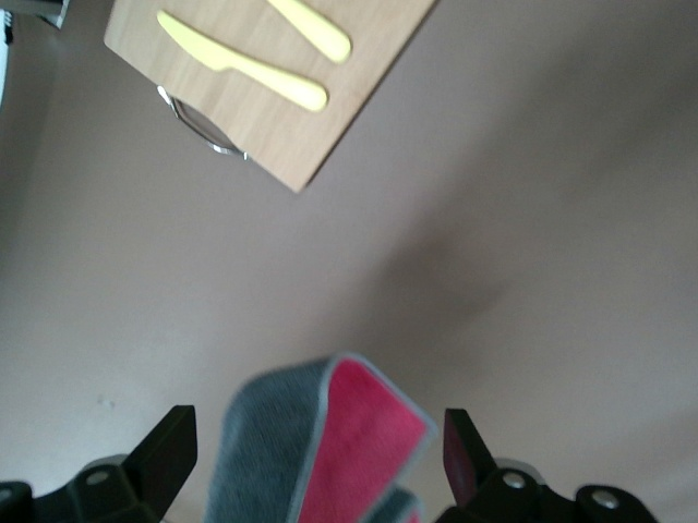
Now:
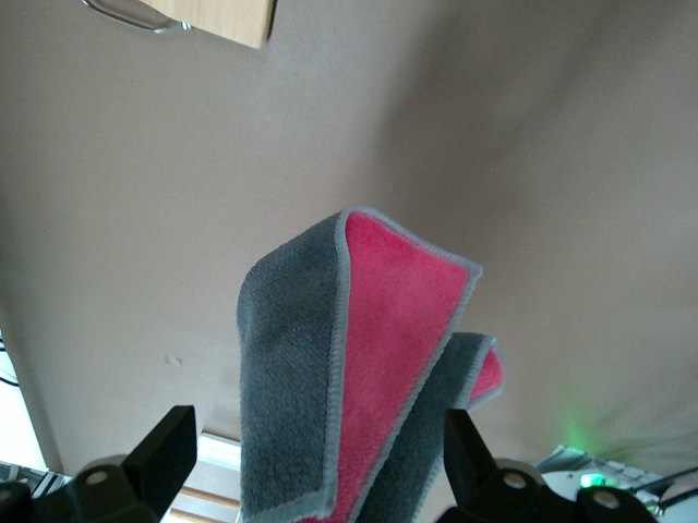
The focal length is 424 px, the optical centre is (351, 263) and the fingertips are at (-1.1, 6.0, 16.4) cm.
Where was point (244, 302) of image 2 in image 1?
[234, 410]
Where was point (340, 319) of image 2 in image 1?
[306, 468]
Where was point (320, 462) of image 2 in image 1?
out of view
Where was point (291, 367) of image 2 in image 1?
[258, 500]
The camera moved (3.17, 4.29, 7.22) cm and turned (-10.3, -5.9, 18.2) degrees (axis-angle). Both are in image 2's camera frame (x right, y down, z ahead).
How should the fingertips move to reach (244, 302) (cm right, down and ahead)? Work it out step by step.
Same point in image 1: (234, 410)
Lens distortion: small
Corrected for the turn = (234, 410) rotated by (10.3, 5.9, -18.2) degrees = (320, 348)
Disparity in x = 320 − 244 = 76 px
Pixels from centre = 320 − 351 = -31 px
Depth = (focal length × move right − pixels from centre × move ahead) / disparity = (424 × 3.17 − (-31) × 7.22) / 76 = (1344.08 − (-223.82)) / 76 = 1567.9 / 76 = 20.6 cm
Right of the camera = (x − centre x) × depth / focal length = (244 − 351) × 20.6 / 424 = -5.2 cm
Down from the camera = (y − centre y) × depth / focal length = (302 − 263) × 20.6 / 424 = 1.9 cm
Offset = (right, down, depth) − fingertips = (-5.2, 1.9, 20.6) − (-1.1, 6.0, 16.4) = (-4.1, -4.1, 4.2) cm
Would closing now pinch that exact spot? no
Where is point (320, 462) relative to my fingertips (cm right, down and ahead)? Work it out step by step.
Same point in image 1: out of view, so can't triangulate
Depth by eye ≈ 14.6 cm
Right of the camera = (x − centre x) × depth / focal length = (320 − 351) × 14.6 / 424 = -1.1 cm
Down from the camera = (y − centre y) × depth / focal length = (462 − 263) × 14.6 / 424 = 6.9 cm
Offset = (right, down, depth) − fingertips = (-1.1, 6.9, 14.6) − (-1.1, 6.0, 16.4) = (0.0, 0.9, -1.8) cm
Would closing now pinch that exact spot? yes
